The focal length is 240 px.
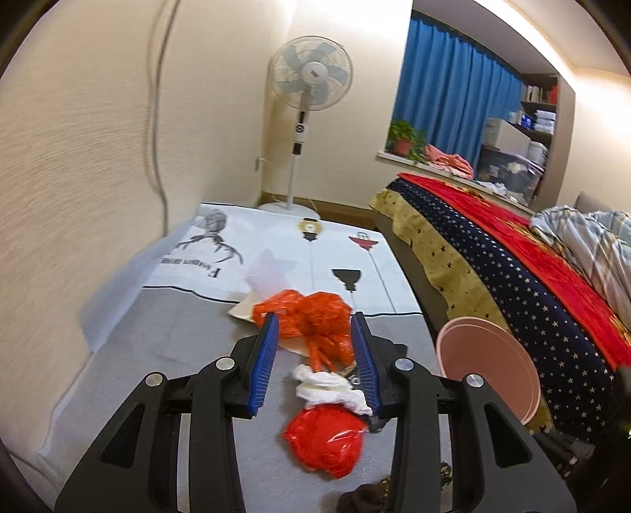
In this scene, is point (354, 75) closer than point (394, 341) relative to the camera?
No

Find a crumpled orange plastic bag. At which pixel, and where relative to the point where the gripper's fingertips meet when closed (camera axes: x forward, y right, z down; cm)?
[311, 320], offset (14.7, -0.5, 3.8)

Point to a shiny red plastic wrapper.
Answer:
[325, 437]

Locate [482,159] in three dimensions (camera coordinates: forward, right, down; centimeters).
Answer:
(201.3, 179.8, -105.7)

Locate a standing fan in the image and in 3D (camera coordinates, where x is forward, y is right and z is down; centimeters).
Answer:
(309, 78), at (95.7, -3.0, -87.6)

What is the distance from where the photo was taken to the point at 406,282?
1.493 feet

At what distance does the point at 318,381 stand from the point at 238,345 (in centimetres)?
15.5

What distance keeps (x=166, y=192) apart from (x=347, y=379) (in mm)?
424

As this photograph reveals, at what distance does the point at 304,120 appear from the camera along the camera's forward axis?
1193 mm

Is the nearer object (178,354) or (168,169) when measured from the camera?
(178,354)

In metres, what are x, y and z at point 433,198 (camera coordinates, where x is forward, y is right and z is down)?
(0.793, 0.428, -0.214)

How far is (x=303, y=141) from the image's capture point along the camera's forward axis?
4.112 feet

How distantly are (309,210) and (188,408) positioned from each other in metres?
1.52

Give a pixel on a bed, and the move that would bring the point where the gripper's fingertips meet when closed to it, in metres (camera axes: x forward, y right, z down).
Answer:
(512, 252), offset (0.296, 0.458, -0.047)

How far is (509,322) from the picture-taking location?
0.38m

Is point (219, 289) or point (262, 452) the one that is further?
point (219, 289)

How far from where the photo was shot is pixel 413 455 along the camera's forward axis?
0.128 feet

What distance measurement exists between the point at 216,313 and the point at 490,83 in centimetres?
309.7

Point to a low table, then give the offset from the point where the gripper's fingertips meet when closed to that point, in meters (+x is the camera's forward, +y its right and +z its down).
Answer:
(165, 347), offset (0.113, -0.184, 0.075)

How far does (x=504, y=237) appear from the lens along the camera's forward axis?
1.607 ft

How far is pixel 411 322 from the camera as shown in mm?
360

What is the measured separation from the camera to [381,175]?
1.60 metres
